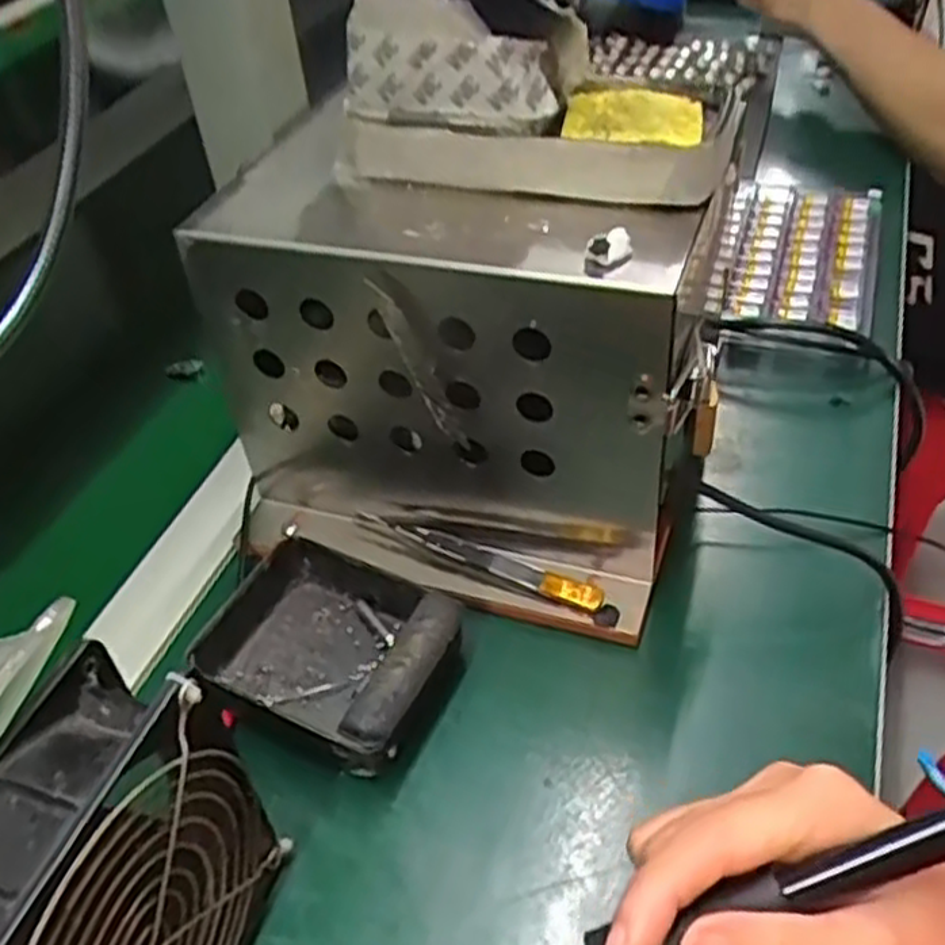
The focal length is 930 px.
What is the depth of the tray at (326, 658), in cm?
39.3
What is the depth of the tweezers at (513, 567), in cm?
43.0
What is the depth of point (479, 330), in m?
0.355
